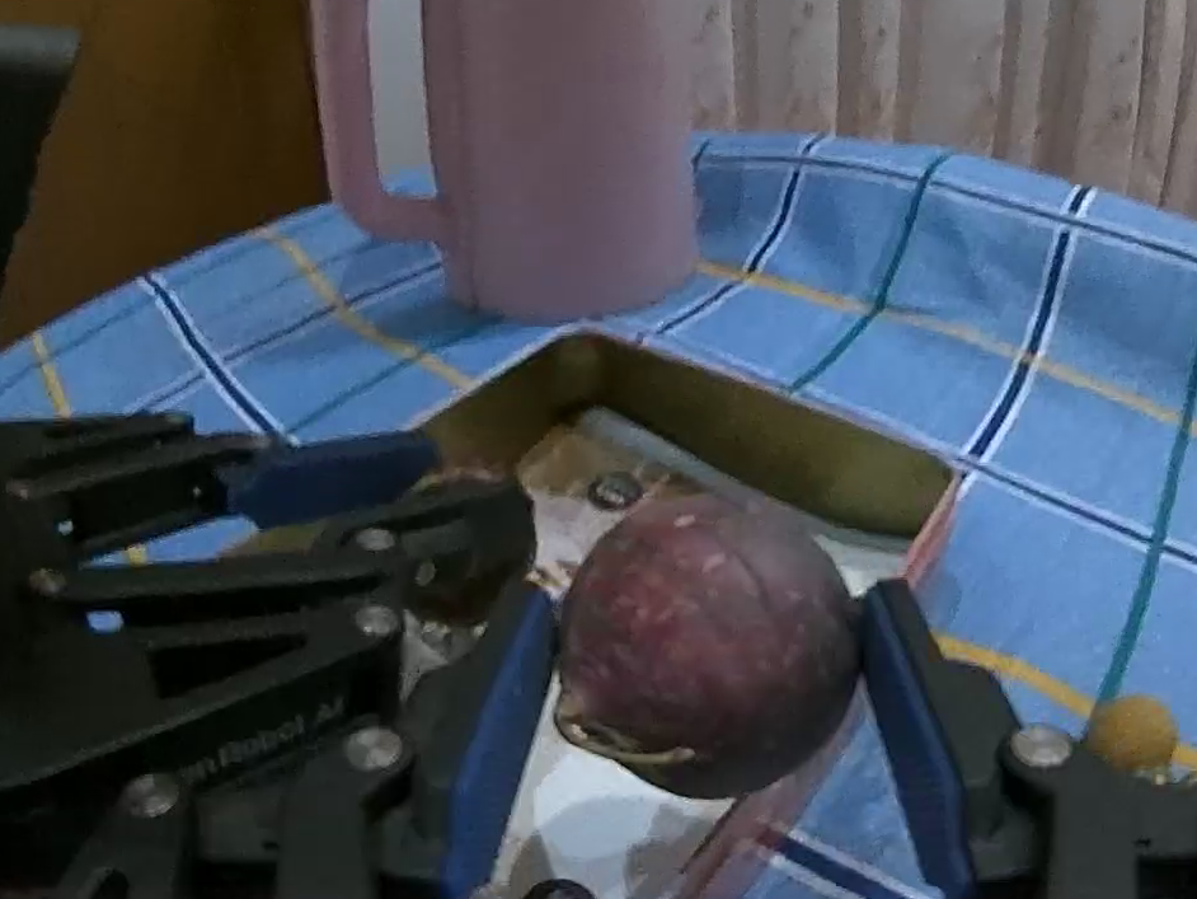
Input: Hey, how wide's the purple fruit at pixel (713, 660) in inches? Tell me briefly.
Output: Around 1.8 inches, I'd say.
Input: What's the distance from my viewpoint to the small brown fruit at pixel (1135, 730) in inches? Tell me briefly.
Output: I'd say 6.3 inches.
